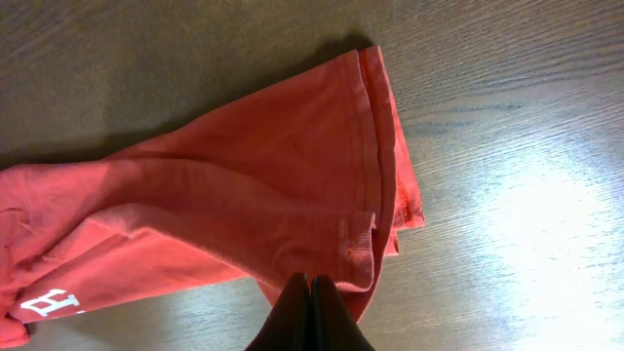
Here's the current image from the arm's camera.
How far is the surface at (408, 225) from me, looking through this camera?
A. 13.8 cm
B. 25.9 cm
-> B
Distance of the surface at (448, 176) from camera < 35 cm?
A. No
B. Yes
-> B
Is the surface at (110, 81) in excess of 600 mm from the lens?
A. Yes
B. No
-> B
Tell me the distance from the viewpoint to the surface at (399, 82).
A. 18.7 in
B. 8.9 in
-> B
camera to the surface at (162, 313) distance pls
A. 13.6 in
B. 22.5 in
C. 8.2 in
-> A
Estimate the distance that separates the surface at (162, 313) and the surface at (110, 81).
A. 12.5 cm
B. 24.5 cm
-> B
